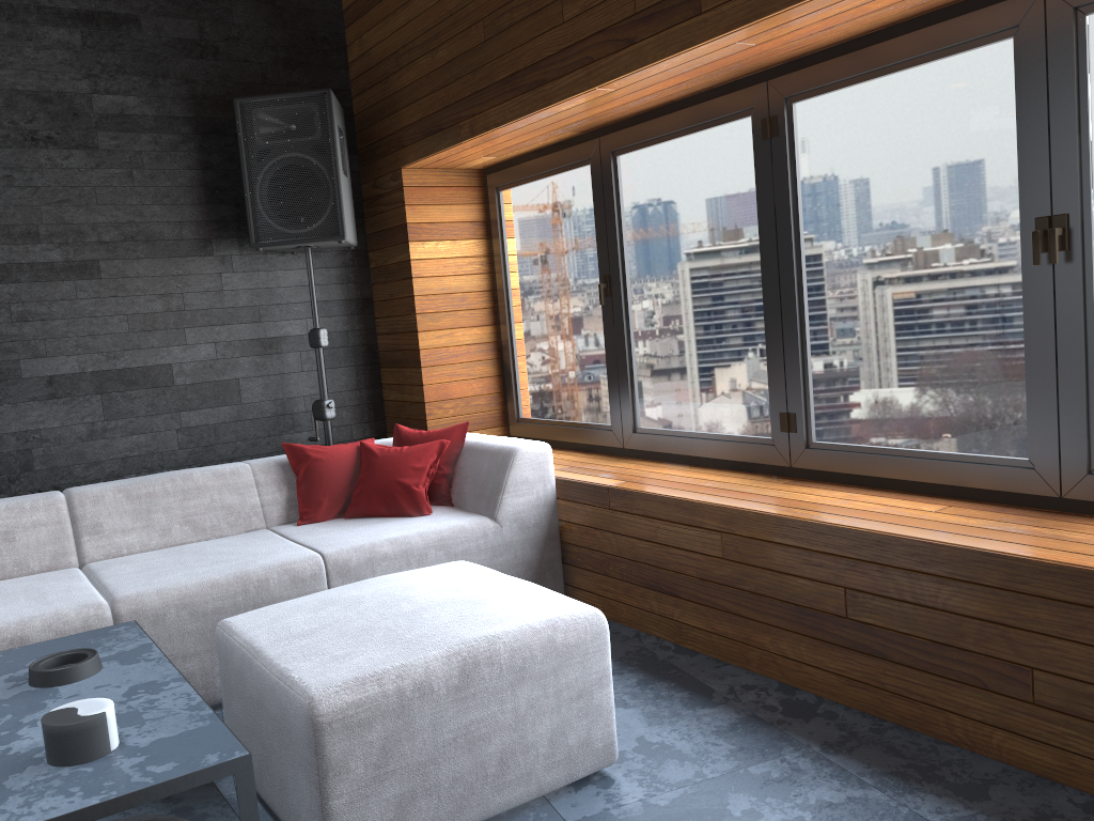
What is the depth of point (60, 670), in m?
2.259
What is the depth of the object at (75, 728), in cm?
183.0
